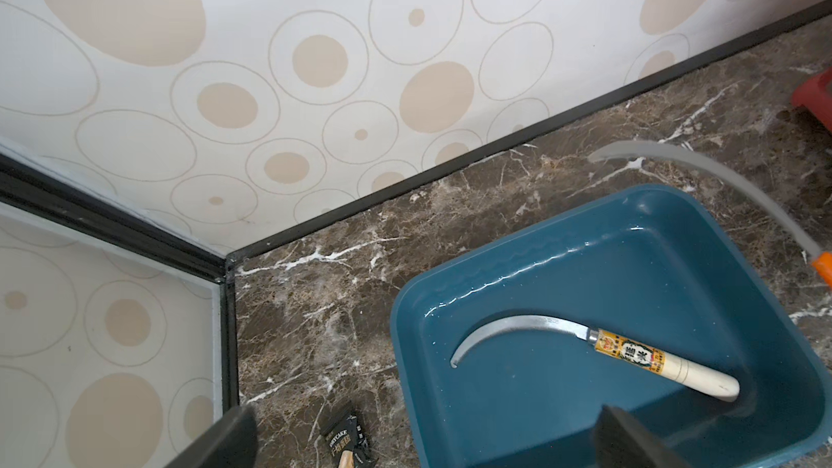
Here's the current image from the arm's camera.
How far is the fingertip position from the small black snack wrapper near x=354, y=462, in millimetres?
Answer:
It measures 351 mm.
